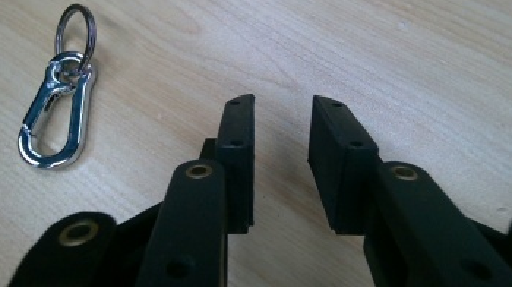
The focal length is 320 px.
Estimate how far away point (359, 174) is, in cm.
7.6
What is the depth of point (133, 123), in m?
0.128
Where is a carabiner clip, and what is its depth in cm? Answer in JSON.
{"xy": [69, 81], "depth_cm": 13.1}
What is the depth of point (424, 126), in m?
0.121
